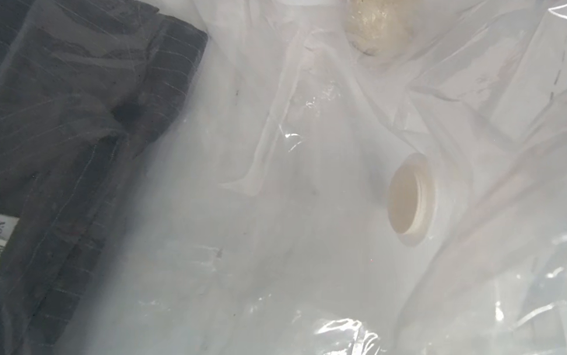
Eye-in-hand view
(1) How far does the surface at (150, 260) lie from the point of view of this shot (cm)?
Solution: approx. 27.1cm
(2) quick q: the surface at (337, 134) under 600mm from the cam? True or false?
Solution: true
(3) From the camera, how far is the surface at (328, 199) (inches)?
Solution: approx. 11.1in
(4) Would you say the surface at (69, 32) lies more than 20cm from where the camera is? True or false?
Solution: true
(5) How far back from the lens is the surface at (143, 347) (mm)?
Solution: approx. 250mm
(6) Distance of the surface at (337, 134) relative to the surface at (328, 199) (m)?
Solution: approx. 0.052m
